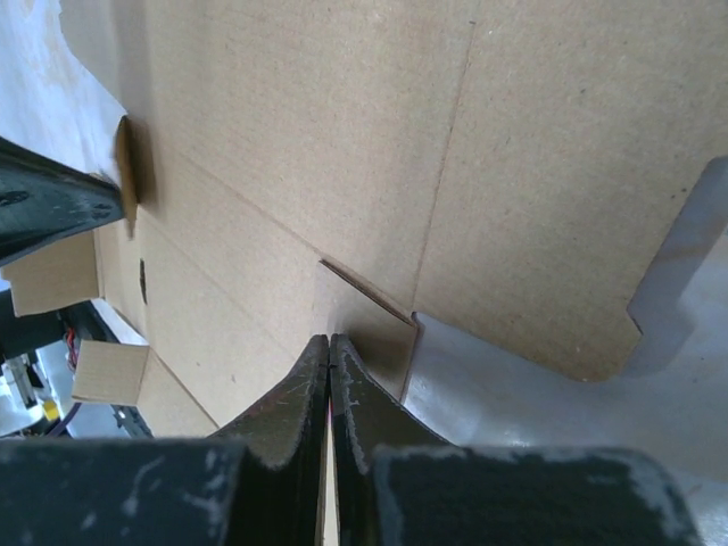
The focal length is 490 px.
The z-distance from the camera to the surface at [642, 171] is 80mm.
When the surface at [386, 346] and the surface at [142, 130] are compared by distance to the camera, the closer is the surface at [386, 346].
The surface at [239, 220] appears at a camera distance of 176mm.
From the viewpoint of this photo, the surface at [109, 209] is 206mm away.
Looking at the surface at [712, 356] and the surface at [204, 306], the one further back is the surface at [204, 306].
